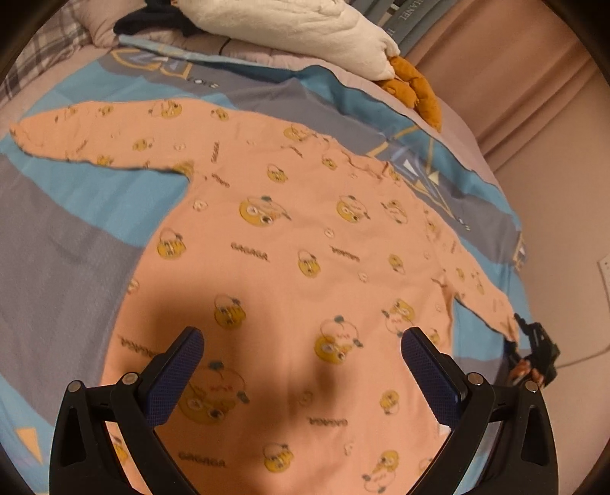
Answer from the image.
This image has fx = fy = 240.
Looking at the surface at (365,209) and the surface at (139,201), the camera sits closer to the surface at (139,201).
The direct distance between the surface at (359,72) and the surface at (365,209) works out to 397 millimeters.
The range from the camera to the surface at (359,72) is 404 millimeters.
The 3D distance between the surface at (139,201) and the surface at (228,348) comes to 143 millimeters.
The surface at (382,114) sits 378 millimeters from the camera.
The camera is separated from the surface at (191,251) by 163 millimeters.
